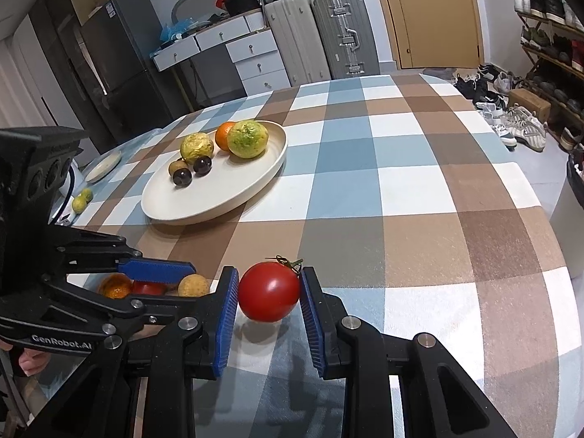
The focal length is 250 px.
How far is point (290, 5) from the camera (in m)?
1.214
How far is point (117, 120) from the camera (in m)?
2.169
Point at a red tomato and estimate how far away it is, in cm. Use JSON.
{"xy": [268, 290], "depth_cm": 11.3}
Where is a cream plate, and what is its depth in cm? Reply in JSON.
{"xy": [112, 159], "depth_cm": 88.4}
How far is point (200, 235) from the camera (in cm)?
24.6
